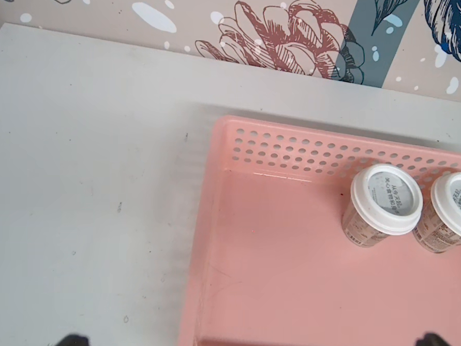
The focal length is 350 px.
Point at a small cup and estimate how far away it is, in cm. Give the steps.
Pixel: (384, 198)
Endpoints: (373, 245), (394, 167)
Size in the image = √((394 - 373)² + (245 - 167)²) = 81 px
Physical size ≈ 8.2 cm
Distance from the camera = focal length · physical size / size in the image = 350 · 8.2 / 81 = 35.4 cm
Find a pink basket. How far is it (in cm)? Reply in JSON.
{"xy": [308, 315], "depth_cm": 35.1}
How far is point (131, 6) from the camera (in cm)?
49.6
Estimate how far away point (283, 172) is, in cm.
42.9
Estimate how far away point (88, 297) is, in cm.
33.2
